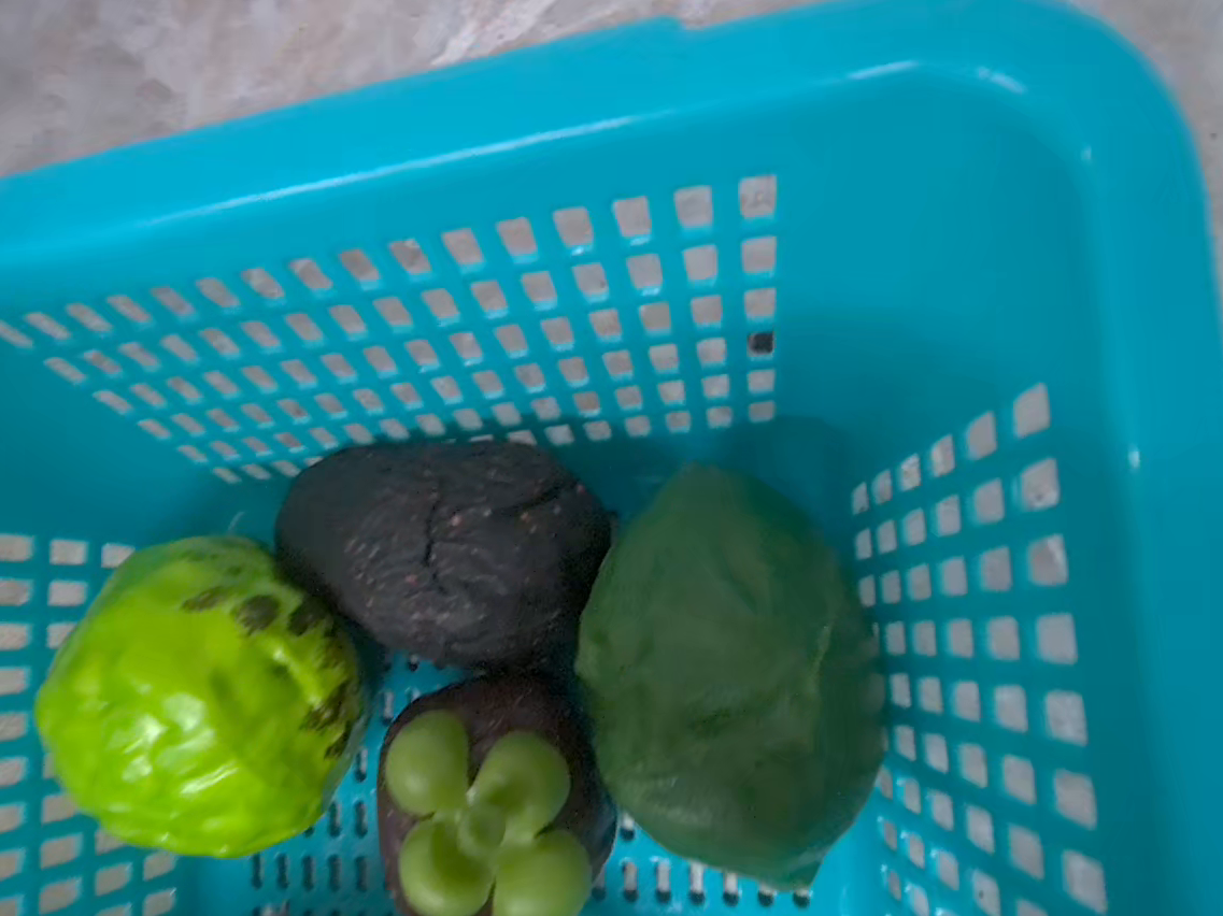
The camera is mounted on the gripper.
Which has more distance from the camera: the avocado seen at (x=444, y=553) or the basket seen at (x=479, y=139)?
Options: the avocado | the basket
the avocado
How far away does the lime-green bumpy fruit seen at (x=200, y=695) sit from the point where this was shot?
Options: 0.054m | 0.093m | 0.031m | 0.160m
0.160m
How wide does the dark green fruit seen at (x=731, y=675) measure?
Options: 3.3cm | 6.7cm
6.7cm
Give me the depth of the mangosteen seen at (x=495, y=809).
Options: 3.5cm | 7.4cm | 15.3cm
15.3cm
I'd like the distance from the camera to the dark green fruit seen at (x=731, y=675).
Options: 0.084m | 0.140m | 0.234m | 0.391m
0.140m
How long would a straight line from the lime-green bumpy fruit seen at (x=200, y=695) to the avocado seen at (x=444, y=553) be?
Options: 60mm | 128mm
60mm
